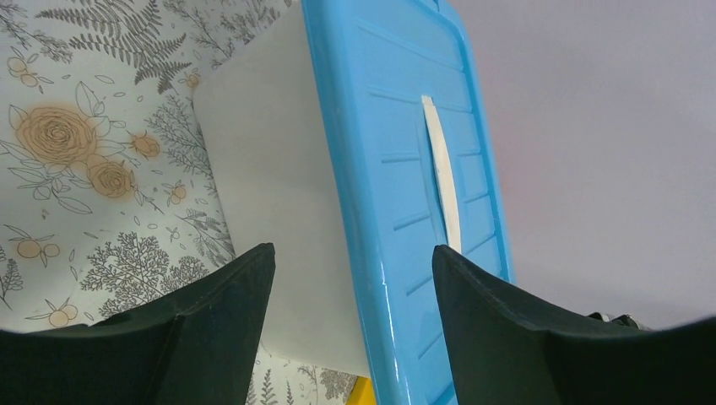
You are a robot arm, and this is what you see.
- Would you say the lid at pixel (391,54) is left or right of the gripper? Answer in JSON.
- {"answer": "right"}
- The lid at pixel (391,54): how far in front of the fingers, along the direction the hand points, in centimetres? Answer in JSON.
- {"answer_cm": 14.8}
